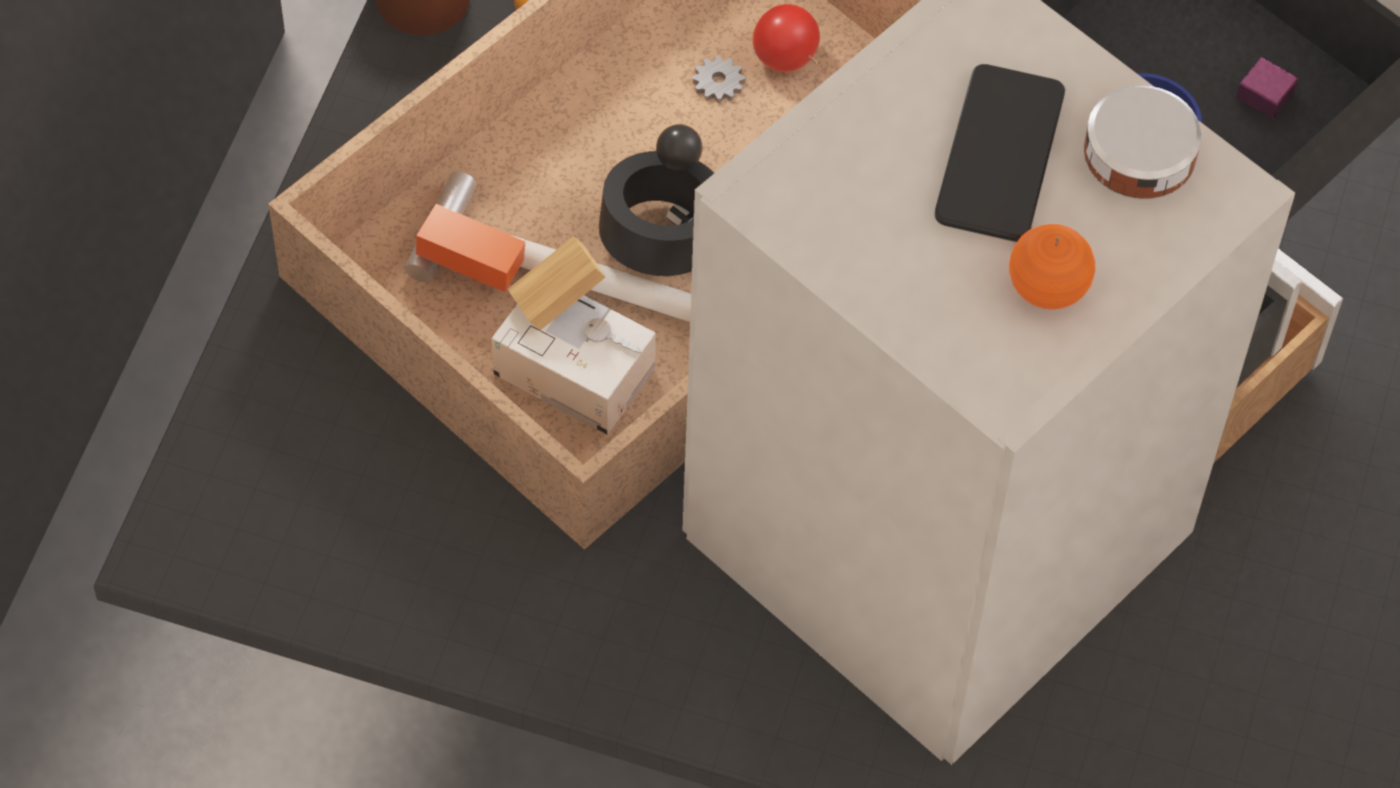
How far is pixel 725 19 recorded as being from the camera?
3.337 meters

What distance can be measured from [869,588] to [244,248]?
52.23 inches

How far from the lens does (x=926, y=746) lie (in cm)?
294.9

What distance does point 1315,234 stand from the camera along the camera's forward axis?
3228mm

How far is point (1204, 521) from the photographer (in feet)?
10.070

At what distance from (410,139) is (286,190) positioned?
144mm

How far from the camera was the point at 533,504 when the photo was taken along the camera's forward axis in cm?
306.3

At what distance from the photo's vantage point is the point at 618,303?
10.397 feet

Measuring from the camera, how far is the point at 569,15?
3248 mm

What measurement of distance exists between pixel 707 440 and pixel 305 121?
1288 mm

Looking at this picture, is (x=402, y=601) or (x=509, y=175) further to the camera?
(x=509, y=175)

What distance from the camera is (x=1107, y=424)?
262.2 cm

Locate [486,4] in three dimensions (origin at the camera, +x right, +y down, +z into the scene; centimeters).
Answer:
(-20.6, -37.7, 334.3)

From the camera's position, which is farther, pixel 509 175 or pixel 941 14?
pixel 509 175

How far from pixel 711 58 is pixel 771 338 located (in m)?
0.718

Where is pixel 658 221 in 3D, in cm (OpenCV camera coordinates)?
(-3.9, -16.0, 321.6)

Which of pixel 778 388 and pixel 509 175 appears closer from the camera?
pixel 778 388
